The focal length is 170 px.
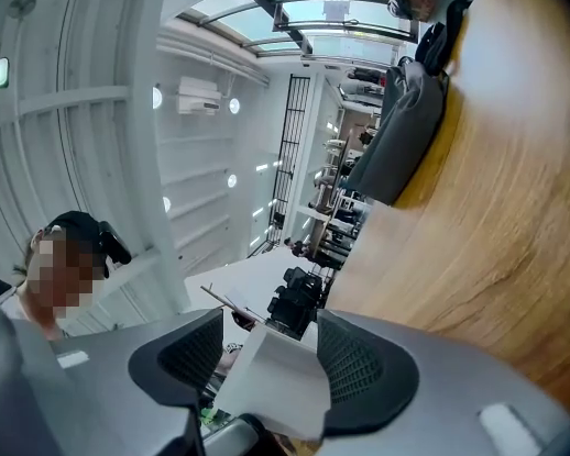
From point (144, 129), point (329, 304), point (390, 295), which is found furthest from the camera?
point (144, 129)

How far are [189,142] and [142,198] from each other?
372.6 cm

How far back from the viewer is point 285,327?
2.780 metres

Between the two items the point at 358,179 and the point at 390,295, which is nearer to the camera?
the point at 390,295

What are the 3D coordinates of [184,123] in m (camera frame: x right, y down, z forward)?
(-2.785, -3.007, 3.767)

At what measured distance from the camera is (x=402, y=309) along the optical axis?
177mm

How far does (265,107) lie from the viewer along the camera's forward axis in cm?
546.9

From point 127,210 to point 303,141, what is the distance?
18.131ft

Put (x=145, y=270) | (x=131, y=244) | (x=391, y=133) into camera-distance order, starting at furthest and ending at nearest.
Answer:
(x=145, y=270)
(x=131, y=244)
(x=391, y=133)

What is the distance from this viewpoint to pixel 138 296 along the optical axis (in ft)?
5.990

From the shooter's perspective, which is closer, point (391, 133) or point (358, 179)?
point (391, 133)

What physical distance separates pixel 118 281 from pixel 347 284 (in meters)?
2.367

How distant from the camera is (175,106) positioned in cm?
329.1

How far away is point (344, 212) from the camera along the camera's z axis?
15.195ft

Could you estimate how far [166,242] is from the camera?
1.860 metres

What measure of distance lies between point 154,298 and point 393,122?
3272 mm

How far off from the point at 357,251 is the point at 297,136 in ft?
19.958

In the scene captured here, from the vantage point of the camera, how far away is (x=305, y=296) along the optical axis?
2.970 meters

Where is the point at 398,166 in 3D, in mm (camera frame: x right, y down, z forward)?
(233, -123, 299)

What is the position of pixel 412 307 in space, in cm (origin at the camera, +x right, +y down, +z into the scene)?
(14.7, 8.9, 15.9)

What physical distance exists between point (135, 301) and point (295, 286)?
2813mm

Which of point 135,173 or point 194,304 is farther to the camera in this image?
point 194,304

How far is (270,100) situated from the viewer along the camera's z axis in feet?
17.419
